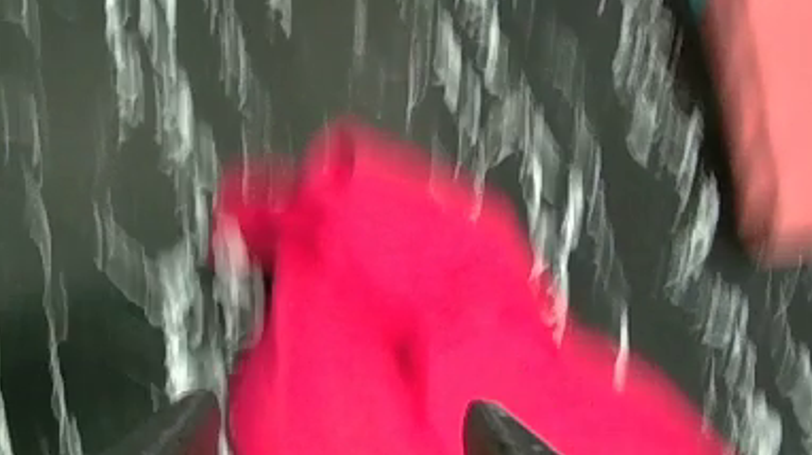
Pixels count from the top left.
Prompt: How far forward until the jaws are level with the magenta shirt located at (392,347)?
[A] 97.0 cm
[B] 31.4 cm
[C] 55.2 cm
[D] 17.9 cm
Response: [D] 17.9 cm

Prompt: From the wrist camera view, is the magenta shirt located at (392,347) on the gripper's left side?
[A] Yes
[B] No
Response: [B] No

